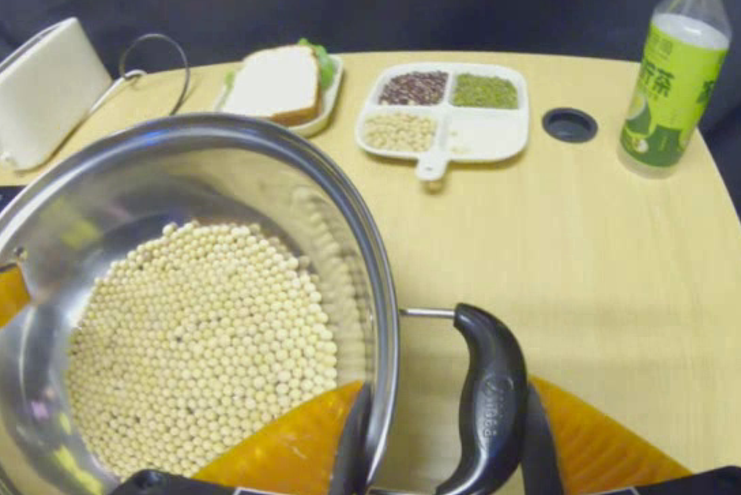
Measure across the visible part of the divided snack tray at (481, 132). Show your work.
Real size ≈ 16.6 cm
Edges: (357, 122), (530, 122)
Apparent size = 530 − 357 = 173 px
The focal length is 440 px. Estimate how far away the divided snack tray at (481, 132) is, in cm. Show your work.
Distance from the camera = focal length × real size / apparent size = 440 × 16.6 / 173 = 42.2 cm
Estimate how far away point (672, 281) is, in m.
0.29
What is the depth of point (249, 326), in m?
0.20
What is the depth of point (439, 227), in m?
0.34
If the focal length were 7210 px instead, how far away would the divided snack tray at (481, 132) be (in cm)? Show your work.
Distance from the camera = focal length × real size / apparent size = 7210 × 16.6 / 173 = 691.8 cm
